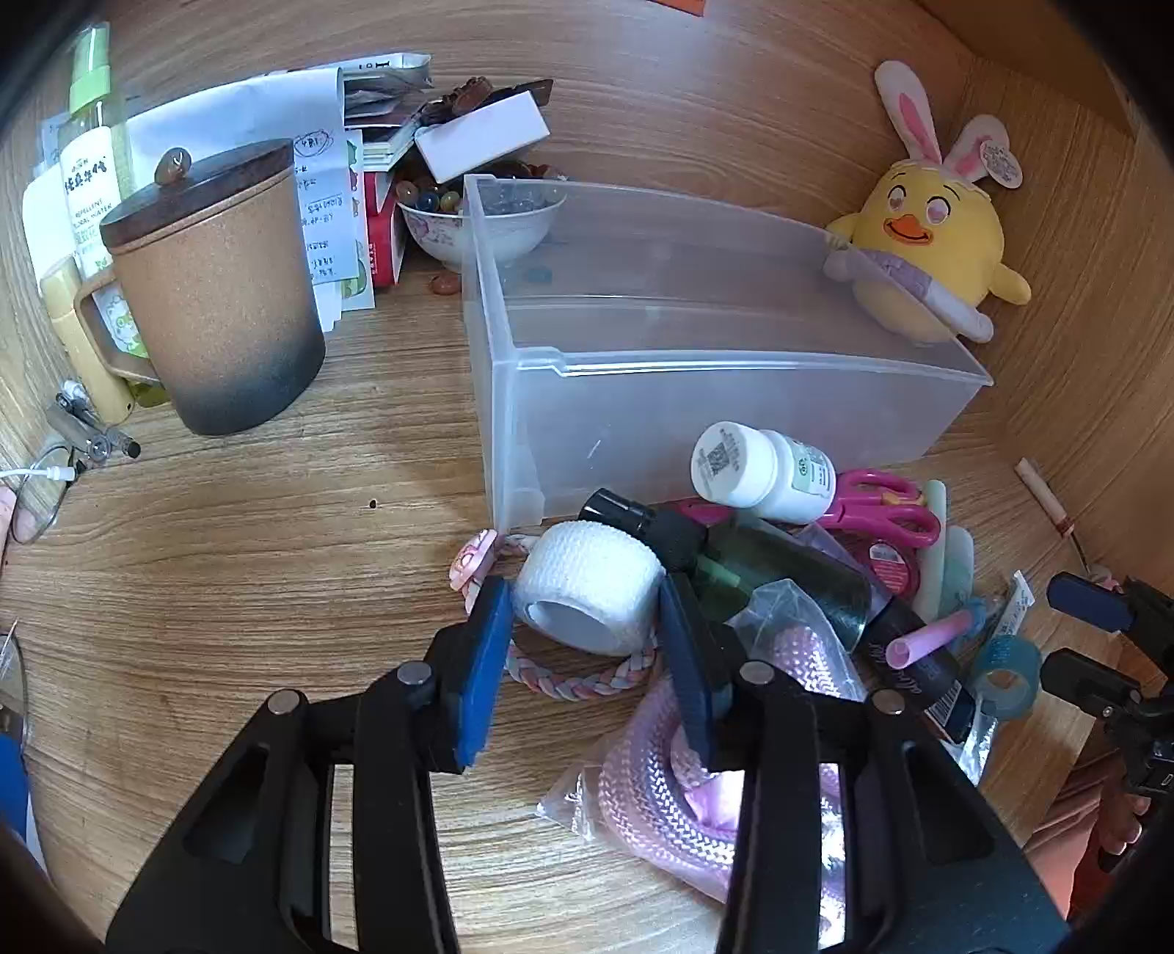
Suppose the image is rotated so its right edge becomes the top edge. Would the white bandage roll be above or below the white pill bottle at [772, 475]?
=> below
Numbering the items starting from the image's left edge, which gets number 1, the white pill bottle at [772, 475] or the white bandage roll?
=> the white bandage roll
